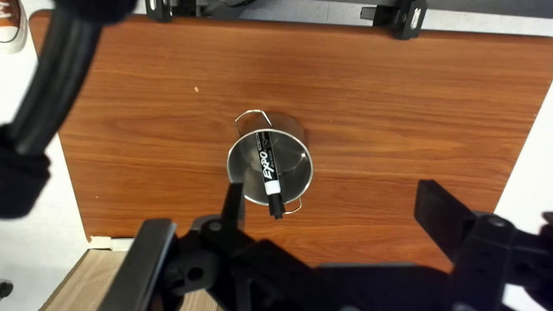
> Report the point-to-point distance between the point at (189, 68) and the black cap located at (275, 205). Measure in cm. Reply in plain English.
Around 19.0cm, point to point.
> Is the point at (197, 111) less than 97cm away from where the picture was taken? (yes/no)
Yes.
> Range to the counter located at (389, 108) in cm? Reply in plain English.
It's 38.3cm away.
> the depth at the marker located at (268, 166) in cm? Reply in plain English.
I'd say 36.0cm.
